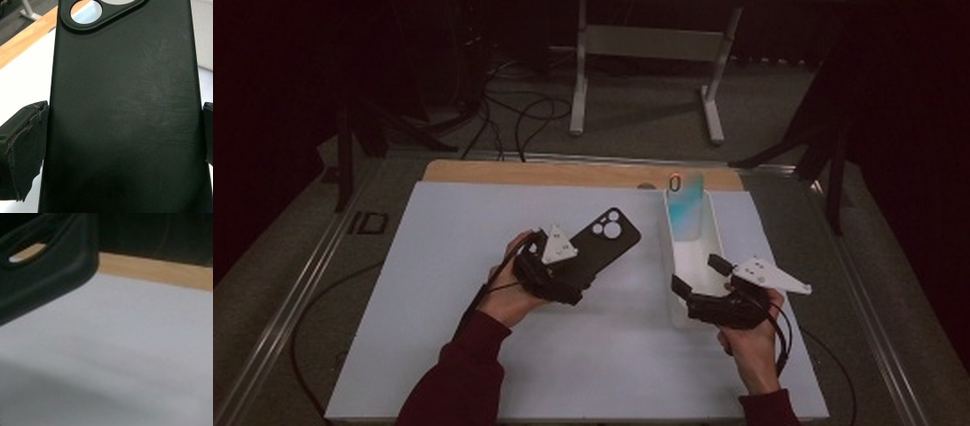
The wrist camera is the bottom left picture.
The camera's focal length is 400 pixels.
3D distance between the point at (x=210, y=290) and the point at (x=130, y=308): 121 millimetres
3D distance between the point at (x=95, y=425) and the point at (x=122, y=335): 122 millimetres
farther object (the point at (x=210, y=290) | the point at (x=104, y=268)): the point at (x=104, y=268)
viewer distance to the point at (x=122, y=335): 404 millimetres
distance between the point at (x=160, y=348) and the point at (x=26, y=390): 130 millimetres
